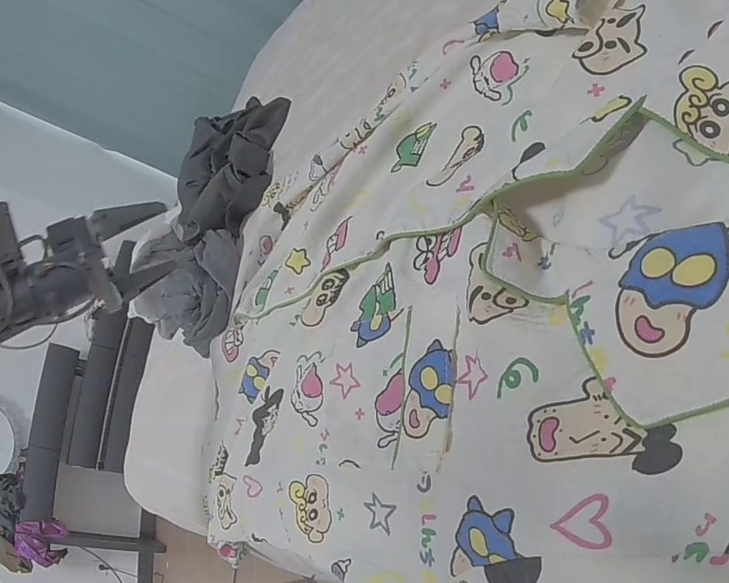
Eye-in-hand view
What is the depth value of the point at 122,440 in mm? Return JSON.
Answer: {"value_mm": 2205}
which one closer to camera, the point at 344,368 or the point at 522,406? Return JSON.
Answer: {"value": "point at 522,406"}
What's the depth to the point at 596,390 in mm? Return JSON.
Answer: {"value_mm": 149}
is the point at 386,413 further away than 510 mm from cam
Return JSON.
Answer: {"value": false}
Tell which is farther away: the point at 225,156 or the point at 693,180. Return JSON.
Answer: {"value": "point at 225,156"}
What is the distance between the point at 693,180 and the point at 522,406, measured point to point in mm? Return JSON.
Answer: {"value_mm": 117}
